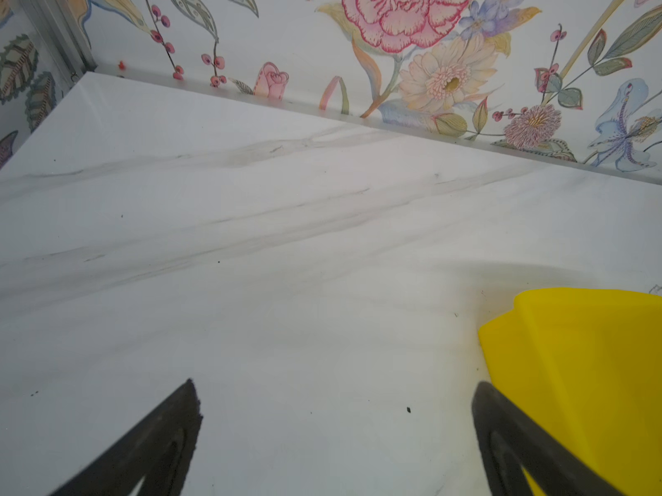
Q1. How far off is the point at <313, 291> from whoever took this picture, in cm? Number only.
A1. 27.7

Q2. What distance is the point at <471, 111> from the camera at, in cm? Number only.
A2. 44.3

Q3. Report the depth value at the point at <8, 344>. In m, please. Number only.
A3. 0.216

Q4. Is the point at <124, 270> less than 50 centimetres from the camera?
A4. yes

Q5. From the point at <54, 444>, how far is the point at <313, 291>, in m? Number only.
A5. 0.207

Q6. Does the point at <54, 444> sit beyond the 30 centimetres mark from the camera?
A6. no

